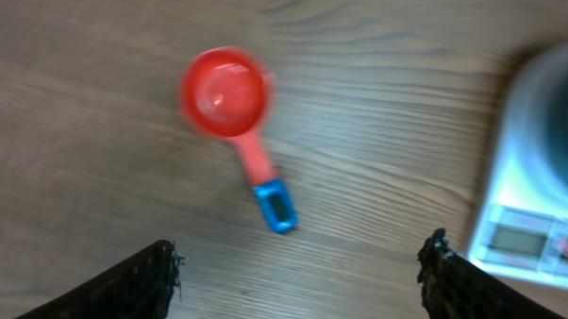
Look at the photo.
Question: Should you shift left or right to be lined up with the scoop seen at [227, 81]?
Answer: left

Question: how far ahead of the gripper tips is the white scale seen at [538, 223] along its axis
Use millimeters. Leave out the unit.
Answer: 150

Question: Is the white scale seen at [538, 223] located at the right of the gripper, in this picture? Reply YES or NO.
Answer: YES

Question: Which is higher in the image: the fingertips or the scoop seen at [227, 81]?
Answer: the scoop seen at [227, 81]

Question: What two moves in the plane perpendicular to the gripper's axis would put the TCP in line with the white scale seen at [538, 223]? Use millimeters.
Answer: right 216 / down 111

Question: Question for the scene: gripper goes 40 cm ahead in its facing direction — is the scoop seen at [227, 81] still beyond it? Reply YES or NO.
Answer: NO

